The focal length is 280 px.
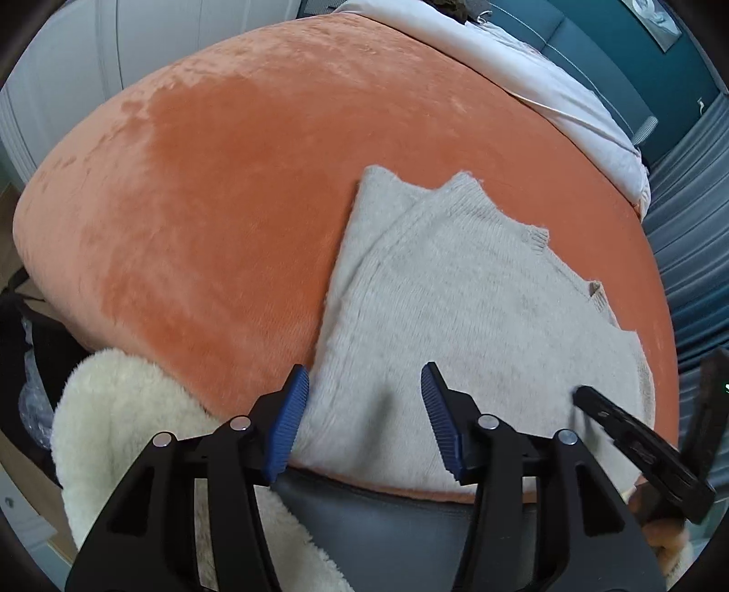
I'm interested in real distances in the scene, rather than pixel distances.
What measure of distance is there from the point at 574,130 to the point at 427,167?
98.5 cm

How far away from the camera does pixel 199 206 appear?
189 millimetres

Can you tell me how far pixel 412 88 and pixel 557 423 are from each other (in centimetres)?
54.7

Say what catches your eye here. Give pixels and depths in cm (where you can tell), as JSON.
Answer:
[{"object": "orange plush bed cover", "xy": [205, 218], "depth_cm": 18.7}, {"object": "cream fleece", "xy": [114, 410]}, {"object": "white bedding", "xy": [538, 86], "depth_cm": 63.8}]

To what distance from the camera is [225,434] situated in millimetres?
68

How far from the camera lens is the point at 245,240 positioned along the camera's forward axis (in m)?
0.194

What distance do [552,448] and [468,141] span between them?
449 mm

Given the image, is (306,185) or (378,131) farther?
(378,131)

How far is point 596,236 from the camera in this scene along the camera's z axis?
1.566 ft

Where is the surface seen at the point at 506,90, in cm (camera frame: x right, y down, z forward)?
(48.2, -69.8, 67.3)

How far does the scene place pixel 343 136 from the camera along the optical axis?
10.94 inches

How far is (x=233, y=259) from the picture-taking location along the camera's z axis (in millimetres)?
185

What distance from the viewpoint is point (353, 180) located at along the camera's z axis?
10.07 inches

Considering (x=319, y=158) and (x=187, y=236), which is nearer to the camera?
(x=187, y=236)

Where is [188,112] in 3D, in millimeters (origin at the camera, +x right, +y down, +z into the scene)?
(-202, -209, 222)

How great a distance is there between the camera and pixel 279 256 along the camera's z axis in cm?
20.0

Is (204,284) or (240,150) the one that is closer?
(204,284)

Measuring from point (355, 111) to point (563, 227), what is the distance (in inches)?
15.68
